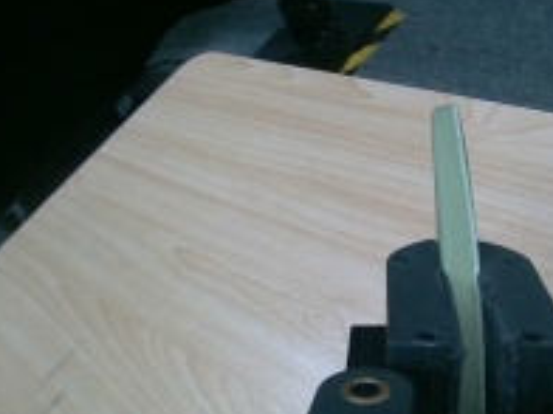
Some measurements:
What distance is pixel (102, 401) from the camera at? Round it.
37cm
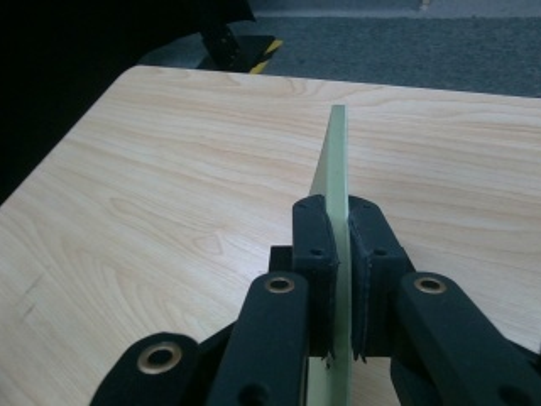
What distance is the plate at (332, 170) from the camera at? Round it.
11cm
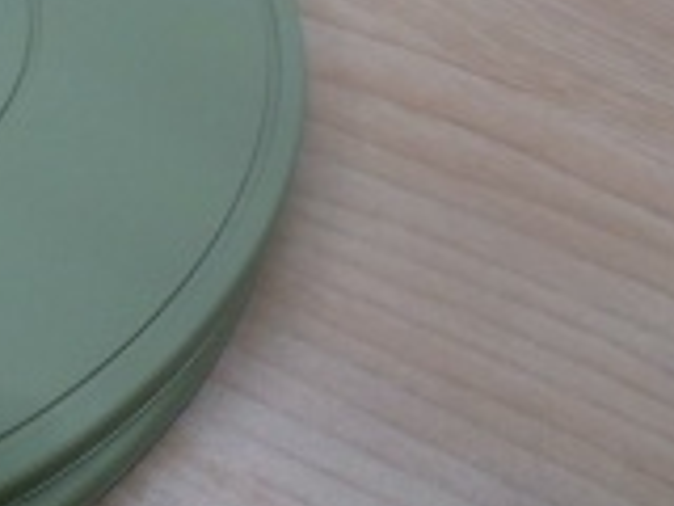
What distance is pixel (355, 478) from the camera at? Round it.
12cm
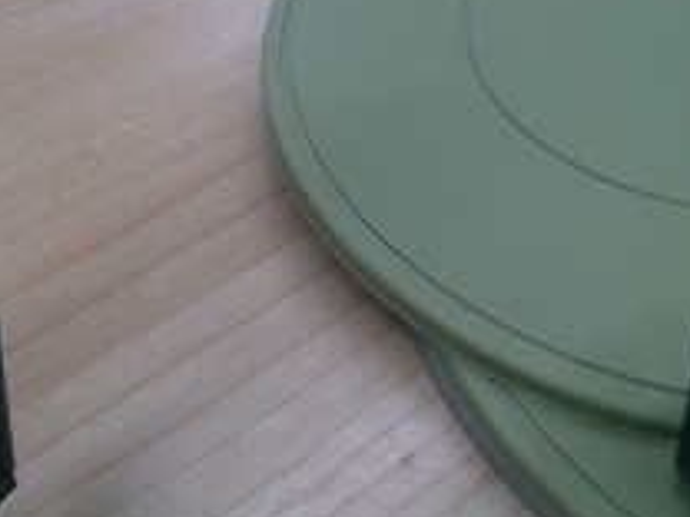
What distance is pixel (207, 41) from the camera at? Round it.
17cm
